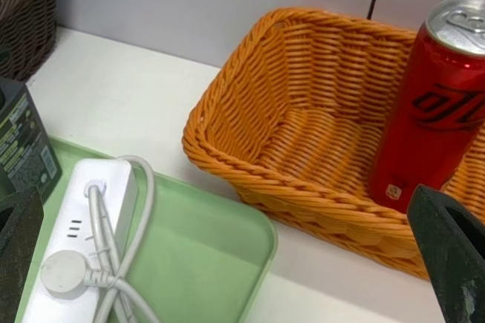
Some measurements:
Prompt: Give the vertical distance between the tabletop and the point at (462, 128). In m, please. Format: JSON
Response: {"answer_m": 0.106}

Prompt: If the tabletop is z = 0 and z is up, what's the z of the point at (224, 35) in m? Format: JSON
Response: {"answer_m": 0.038}

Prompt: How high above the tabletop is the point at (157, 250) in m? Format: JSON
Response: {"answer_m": 0.000}

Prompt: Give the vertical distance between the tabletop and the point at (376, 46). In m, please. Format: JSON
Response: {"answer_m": 0.076}

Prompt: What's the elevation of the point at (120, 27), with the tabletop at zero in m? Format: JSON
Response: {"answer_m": 0.019}

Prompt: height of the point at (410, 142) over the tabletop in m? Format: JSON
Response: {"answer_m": 0.086}

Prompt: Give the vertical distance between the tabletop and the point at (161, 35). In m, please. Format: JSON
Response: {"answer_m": 0.021}

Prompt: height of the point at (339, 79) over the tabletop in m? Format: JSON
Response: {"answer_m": 0.041}

